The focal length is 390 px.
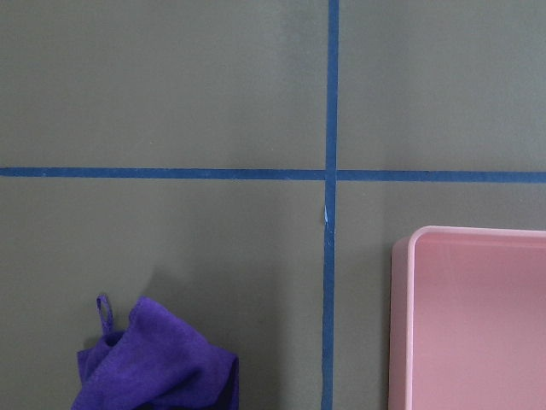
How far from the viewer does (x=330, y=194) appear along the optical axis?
37.3 centimetres

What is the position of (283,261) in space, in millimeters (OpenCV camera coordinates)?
(9, 55, 373)

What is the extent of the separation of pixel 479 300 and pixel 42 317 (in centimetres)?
41.6

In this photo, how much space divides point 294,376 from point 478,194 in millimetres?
237

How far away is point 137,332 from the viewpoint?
335 mm

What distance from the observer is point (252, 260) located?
0.376 metres

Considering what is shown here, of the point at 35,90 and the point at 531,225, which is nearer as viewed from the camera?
the point at 531,225

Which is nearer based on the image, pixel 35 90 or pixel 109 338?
pixel 109 338

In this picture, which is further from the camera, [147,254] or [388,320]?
[147,254]

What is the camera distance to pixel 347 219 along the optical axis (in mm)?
370

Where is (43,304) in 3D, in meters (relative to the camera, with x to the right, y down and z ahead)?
(-0.230, 0.100, 0.392)

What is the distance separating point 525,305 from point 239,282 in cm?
25.7

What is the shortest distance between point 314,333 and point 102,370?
182mm

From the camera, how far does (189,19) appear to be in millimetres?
398

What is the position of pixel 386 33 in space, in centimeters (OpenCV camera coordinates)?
(10.8, -16.3, 37.8)

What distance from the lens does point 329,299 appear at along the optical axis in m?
0.366

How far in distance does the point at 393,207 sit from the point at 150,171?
0.780 ft

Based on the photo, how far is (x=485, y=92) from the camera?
36.5cm

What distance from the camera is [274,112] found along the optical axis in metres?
0.384

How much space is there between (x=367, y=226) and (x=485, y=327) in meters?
0.135

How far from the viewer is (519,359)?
0.344 m
